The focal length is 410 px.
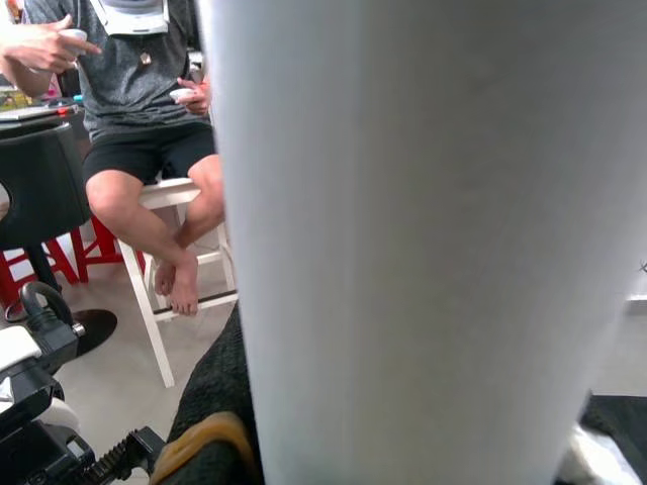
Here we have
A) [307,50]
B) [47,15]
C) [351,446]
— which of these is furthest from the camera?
[47,15]

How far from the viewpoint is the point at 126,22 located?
93.7 cm

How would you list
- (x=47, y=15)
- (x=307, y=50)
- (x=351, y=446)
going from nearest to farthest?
(x=307, y=50) < (x=351, y=446) < (x=47, y=15)

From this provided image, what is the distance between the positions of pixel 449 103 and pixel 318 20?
0.014 m

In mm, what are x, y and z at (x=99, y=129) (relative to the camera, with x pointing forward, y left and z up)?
(1040, 579, 276)

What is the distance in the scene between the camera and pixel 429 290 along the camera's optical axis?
0.147 ft

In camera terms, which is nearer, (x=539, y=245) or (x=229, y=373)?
(x=539, y=245)

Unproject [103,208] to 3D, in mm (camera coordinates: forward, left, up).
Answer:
(954, 521, 68)

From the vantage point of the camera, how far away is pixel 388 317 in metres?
0.047

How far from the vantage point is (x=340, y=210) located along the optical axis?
42mm

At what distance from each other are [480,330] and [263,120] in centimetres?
3.4

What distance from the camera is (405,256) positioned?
4.3cm

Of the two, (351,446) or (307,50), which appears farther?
(351,446)

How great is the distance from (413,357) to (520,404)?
1.6 cm

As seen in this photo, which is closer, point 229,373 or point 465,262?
point 465,262

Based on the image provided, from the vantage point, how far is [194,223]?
3.635 ft

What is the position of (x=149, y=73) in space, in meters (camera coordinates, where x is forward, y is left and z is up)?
(1.016, 0.442, 0.412)

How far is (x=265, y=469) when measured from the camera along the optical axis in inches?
2.60

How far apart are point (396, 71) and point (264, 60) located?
0.043 feet

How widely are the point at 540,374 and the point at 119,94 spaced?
1.158m

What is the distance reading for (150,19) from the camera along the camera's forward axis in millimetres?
956

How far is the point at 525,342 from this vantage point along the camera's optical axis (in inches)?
1.87

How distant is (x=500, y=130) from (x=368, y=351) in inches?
1.16
